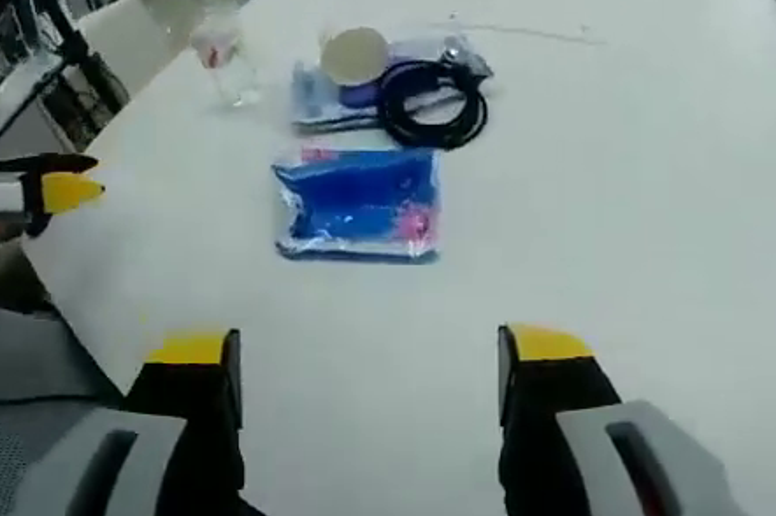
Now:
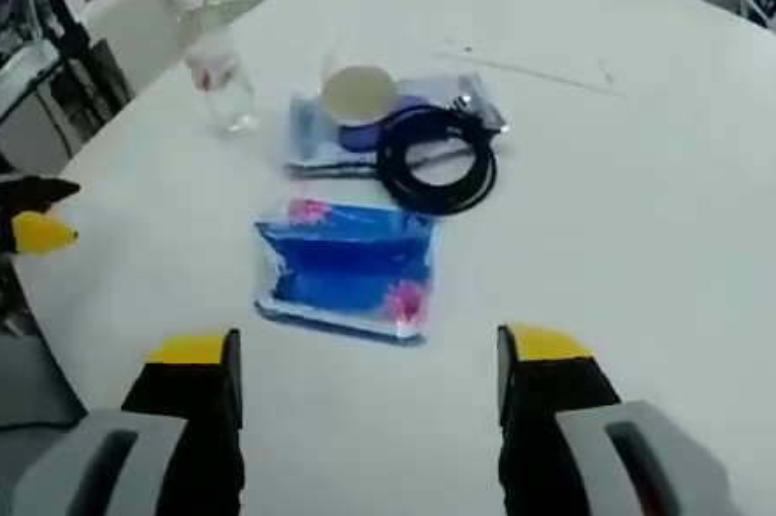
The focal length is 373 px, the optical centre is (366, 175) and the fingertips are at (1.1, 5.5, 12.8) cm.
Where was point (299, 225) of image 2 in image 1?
[312, 166]
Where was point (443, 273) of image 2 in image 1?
[448, 194]
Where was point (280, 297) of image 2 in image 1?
[298, 235]
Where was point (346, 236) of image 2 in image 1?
[358, 165]
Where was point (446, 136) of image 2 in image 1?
[438, 85]
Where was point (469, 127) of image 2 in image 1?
[458, 74]
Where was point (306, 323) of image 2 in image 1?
[323, 256]
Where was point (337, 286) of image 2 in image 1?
[350, 217]
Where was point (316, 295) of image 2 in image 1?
[332, 227]
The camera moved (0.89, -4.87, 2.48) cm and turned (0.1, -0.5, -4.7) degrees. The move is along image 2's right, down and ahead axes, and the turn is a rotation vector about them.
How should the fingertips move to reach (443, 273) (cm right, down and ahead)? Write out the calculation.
Match in image 1: (448, 194)
Lens distortion: small
With the camera's turn undone = (448, 194) rotated by (-0.1, 0.5, 4.7) degrees = (450, 201)
Parallax in y = 201 - 273 = -72 px
Pixels from centre = 201 - 175 = 26 px
Depth = (focal length · move down - pixels from centre · move ahead) / parallax = (373 · (-4.87) - 26 · 2.48) / (-72) = (-1816.51 - 64.48) / (-72) = -1880.99 / (-72) = 26.1 cm
Right of the camera ≈ 5.6 cm
Down from the camera ≈ 7.2 cm
Offset = (right, down, depth) - fingertips = (5.6, 7.2, 26.1) - (1.1, 5.5, 12.8) = (4.5, 1.7, 13.3) cm
Between the fingers? no
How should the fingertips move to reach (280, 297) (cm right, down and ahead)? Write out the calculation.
Match in image 1: (298, 235)
Lens distortion: too large to triangulate
Estimated depth ≈ 26.7 cm
Right of the camera ≈ -6.6 cm
Down from the camera ≈ 9.3 cm
Offset = (right, down, depth) - fingertips = (-6.6, 9.3, 26.7) - (1.1, 5.5, 12.8) = (-7.7, 3.8, 13.9) cm
Between the fingers? no
